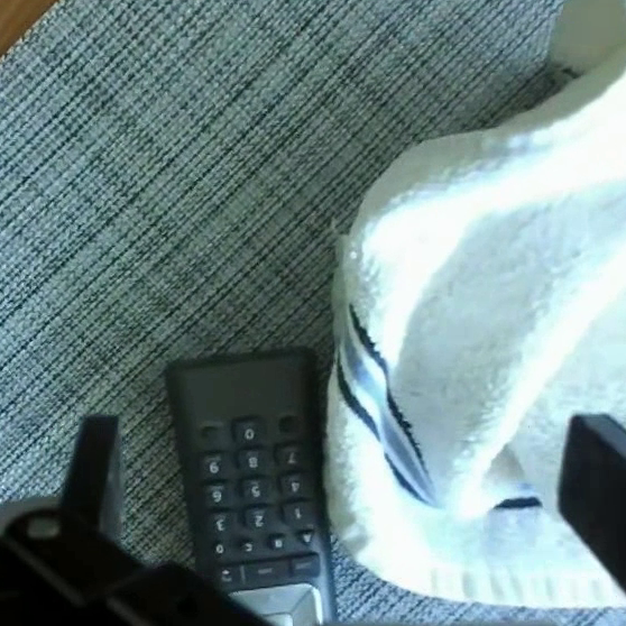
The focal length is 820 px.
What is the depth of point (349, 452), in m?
0.254
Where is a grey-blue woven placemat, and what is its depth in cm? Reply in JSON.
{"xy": [89, 238], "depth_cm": 29.3}
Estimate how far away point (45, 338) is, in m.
0.297
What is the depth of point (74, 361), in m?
0.298
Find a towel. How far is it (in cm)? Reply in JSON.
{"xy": [592, 272], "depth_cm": 23.3}
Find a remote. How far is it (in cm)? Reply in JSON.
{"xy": [244, 395], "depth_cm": 27.5}
